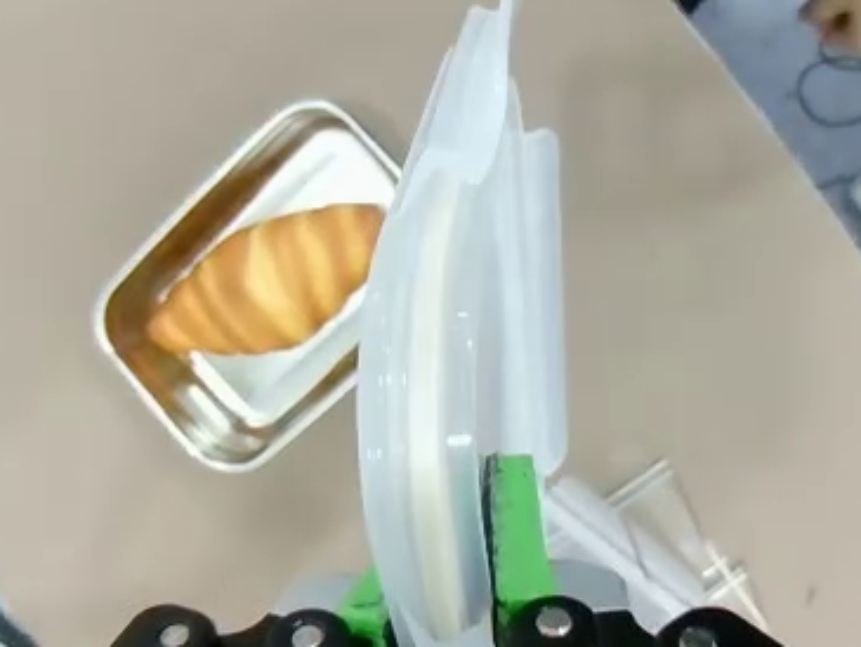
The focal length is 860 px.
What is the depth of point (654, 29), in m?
0.45
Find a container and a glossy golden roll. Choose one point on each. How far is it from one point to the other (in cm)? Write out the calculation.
Container: pixel (229, 409), depth ≈ 49.1 cm
Glossy golden roll: pixel (277, 279), depth ≈ 43.3 cm
Difference in the image plane ≈ 8.5 cm
Depth difference = 49.1 − 43.3 = 5.8 cm
Distance = √(difference in the image plane² + depth difference²) = √(8.5² + 5.8²) = 10.3 cm
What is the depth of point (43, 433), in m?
0.51
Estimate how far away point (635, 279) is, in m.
0.47
